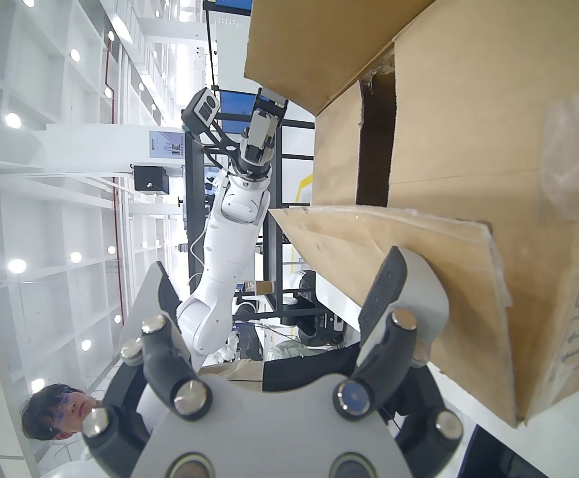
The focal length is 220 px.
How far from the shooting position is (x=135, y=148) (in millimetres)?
3082

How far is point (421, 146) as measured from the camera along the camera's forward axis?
0.514 ft

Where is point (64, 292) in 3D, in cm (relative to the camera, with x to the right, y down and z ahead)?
(-359.6, 84.9, 346.3)

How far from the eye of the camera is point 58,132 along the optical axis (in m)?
2.868

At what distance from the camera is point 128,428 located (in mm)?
62

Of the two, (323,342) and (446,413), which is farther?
(323,342)

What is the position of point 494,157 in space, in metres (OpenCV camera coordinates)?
(0.119, -0.046, 0.113)

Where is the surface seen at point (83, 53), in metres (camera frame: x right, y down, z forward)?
(-3.273, -3.107, 3.208)

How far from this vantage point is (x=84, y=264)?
379.2 centimetres

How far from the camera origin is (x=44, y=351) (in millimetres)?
3053

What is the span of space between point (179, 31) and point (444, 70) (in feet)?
18.726

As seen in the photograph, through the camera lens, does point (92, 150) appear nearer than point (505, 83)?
No

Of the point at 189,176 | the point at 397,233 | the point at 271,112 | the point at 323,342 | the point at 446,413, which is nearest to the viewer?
the point at 446,413

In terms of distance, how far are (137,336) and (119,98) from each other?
5574 mm

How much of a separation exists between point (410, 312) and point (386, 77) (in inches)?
10.39

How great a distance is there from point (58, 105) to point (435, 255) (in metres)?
4.971

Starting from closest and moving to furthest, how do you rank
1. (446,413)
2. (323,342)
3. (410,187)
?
(446,413)
(410,187)
(323,342)

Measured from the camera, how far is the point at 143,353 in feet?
0.235

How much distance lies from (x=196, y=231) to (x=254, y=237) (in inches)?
18.25

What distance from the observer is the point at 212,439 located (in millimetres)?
51

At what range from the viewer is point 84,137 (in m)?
2.950

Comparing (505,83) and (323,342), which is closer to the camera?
(505,83)

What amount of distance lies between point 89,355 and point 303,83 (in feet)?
18.151
